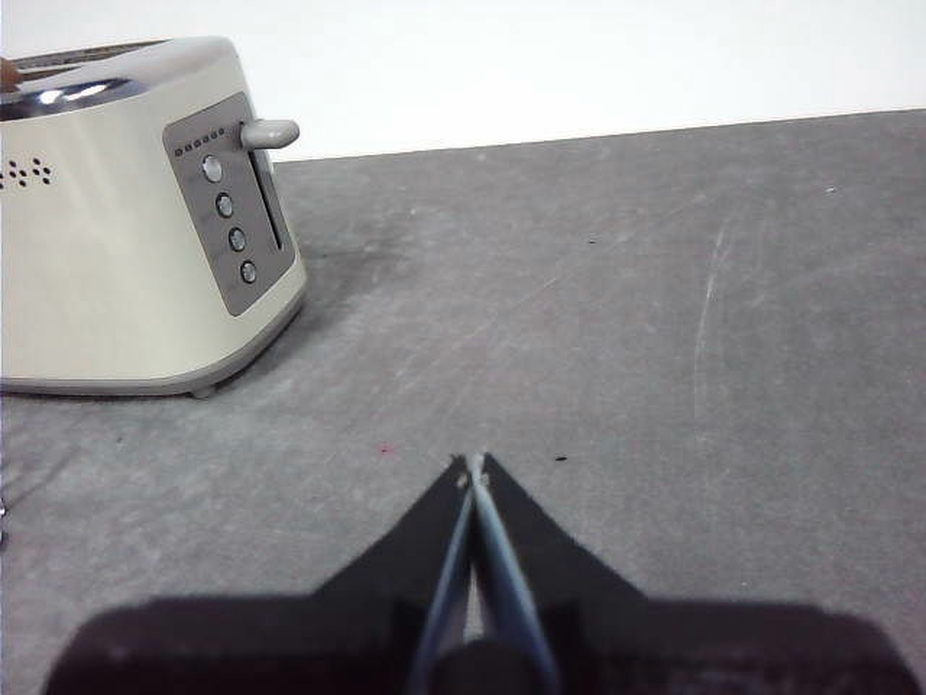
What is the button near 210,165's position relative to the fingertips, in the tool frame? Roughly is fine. left by 0.14 metres, up by 0.03 metres, forward by 0.26 metres
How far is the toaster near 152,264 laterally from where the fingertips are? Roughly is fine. left by 0.17 metres
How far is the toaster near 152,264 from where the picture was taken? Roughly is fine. 0.34 metres
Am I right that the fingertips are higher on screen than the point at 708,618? yes
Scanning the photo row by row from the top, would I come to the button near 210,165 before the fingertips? yes
